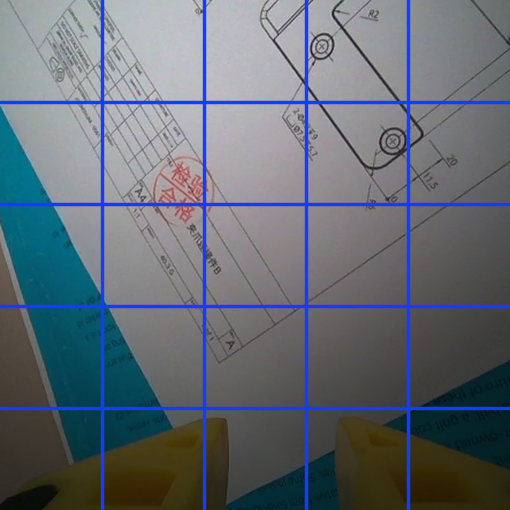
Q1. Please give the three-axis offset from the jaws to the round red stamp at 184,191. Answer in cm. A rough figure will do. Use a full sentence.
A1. The TCP reaches the round red stamp at 184,191 after a tool-frame translation of 3 cm left, 3 cm up and 8 cm forward.

